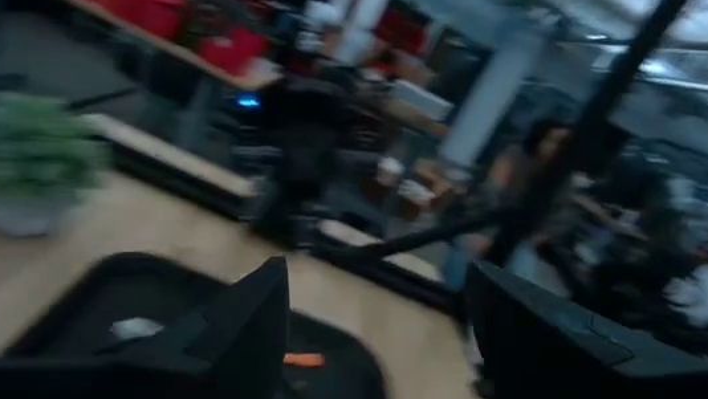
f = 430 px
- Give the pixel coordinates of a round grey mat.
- I can't see the round grey mat here.
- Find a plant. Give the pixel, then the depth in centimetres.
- 20,158, 40.7 centimetres
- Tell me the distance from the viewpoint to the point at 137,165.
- About 68.8 centimetres
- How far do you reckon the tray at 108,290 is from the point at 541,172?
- About 62.9 centimetres
